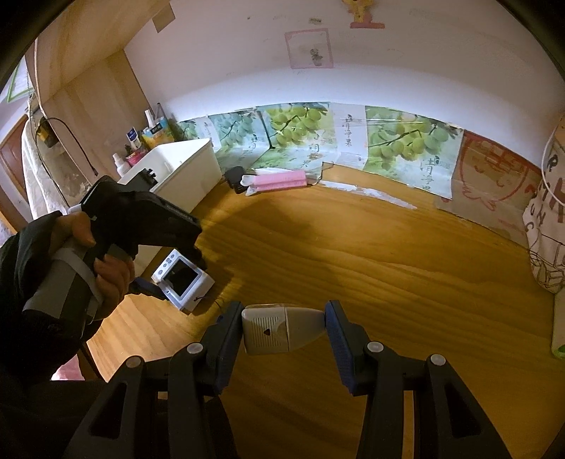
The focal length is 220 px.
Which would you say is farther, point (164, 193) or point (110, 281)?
point (164, 193)

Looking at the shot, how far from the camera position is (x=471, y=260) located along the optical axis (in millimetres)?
200

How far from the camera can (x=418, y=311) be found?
0.623 feet

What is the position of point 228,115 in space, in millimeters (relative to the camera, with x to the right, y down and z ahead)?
(-127, -296, 403)

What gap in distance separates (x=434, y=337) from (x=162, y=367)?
0.741ft

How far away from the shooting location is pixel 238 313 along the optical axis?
101 mm

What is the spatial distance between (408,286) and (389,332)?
2.21 inches

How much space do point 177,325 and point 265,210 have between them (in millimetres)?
204

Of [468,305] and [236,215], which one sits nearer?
[468,305]

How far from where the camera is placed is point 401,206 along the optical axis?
0.889 ft

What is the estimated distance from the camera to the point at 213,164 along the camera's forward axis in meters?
0.36

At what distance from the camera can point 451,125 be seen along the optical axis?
0.20 m

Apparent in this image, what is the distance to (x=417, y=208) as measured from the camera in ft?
0.86

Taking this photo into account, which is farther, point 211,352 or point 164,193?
point 164,193

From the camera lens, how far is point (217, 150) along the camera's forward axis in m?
0.50

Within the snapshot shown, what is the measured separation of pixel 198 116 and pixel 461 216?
59.6 centimetres

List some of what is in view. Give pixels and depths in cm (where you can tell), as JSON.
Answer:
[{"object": "printed fabric bag", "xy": [547, 230]}, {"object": "black power adapter", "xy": [235, 178], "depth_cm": 35.3}, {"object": "bin", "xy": [184, 166], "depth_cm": 30.8}]

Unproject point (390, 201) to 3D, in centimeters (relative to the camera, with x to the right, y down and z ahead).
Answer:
(14.9, -6.8, 28.1)
